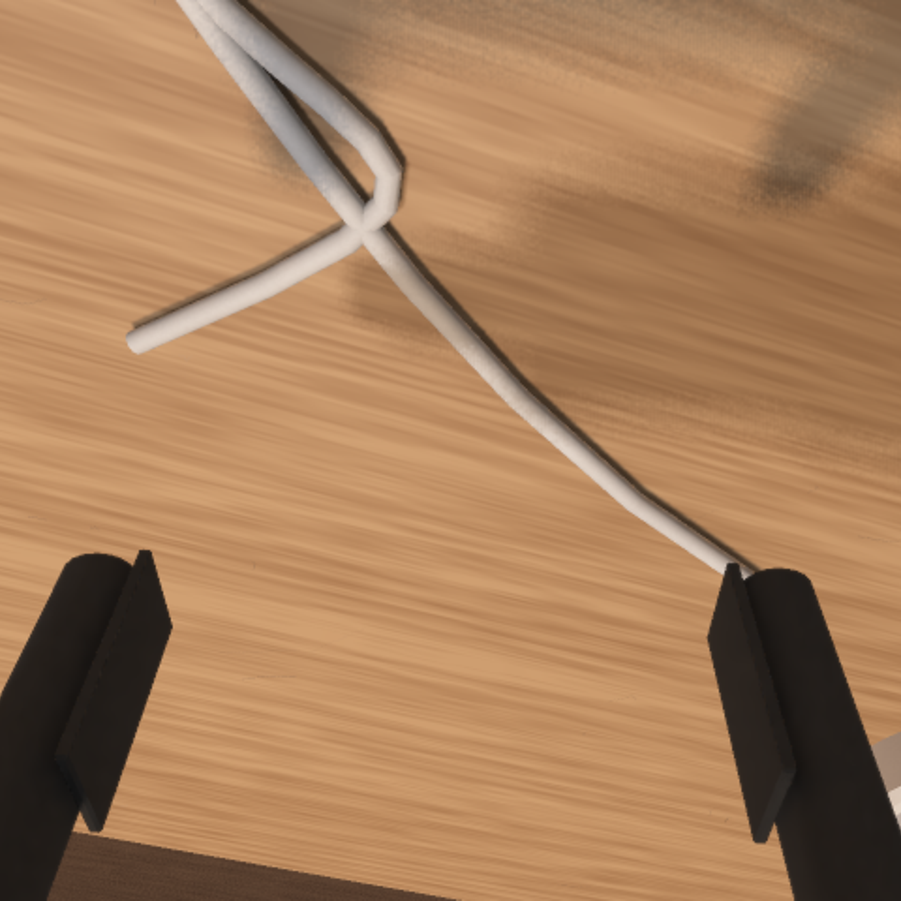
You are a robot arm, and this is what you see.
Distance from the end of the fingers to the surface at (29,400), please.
Estimated at 142 millimeters.
